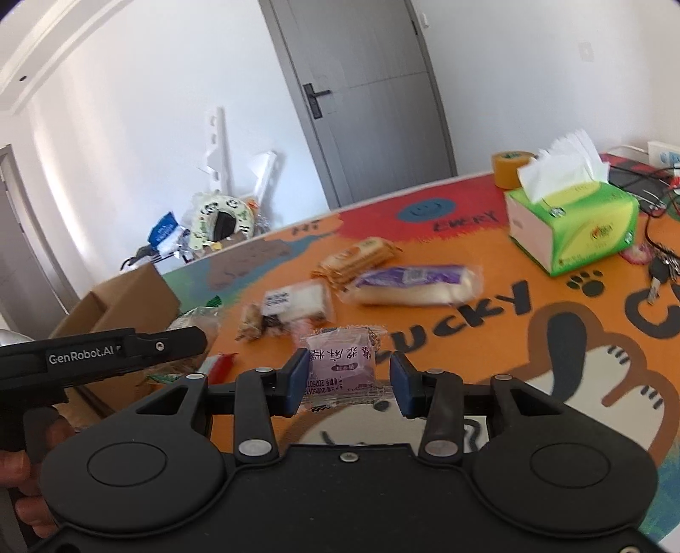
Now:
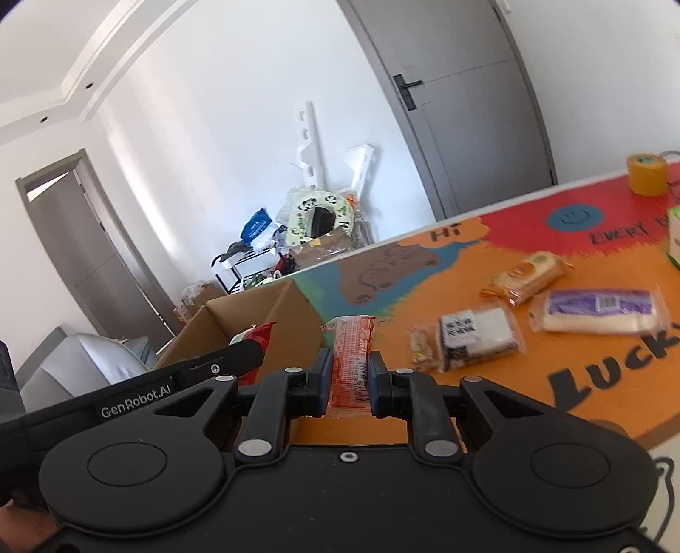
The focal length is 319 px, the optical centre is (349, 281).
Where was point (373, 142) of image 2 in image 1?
[278, 149]
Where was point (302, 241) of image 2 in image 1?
[204, 245]
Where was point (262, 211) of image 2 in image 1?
[170, 215]
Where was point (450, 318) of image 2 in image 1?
[272, 293]
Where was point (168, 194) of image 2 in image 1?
[83, 195]
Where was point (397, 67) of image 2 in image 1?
[308, 77]
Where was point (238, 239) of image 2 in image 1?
[146, 243]
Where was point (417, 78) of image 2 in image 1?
[327, 87]
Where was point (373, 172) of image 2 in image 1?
[276, 178]
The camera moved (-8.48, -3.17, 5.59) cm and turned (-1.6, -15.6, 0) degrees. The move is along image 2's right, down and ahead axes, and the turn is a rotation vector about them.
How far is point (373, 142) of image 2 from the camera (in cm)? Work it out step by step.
In image 1: (278, 149)
Lens distortion: too large to triangulate
Depth by eye ~ 176.7 cm
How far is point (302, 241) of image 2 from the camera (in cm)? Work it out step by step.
In image 1: (204, 245)
Lens distortion: too large to triangulate
Depth by eye ~ 182.8 cm
